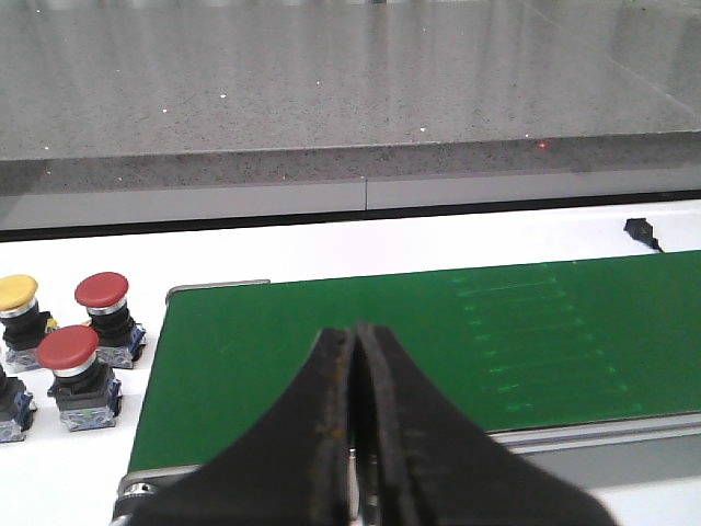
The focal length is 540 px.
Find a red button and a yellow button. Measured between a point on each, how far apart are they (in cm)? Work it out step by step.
Red button: at (103, 289), depth ≈ 40.8 cm
Yellow button: at (18, 289), depth ≈ 41.0 cm
Gap across the image ≈ 6.5 cm
Depth gap = 41.0 − 40.8 = 0.2 cm
Total distance = √(gap across the image² + depth gap²) = √(6.5² + 0.2²) = 6.5 cm
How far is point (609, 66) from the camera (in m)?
0.761
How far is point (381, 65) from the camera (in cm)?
77.4
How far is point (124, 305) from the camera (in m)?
0.420
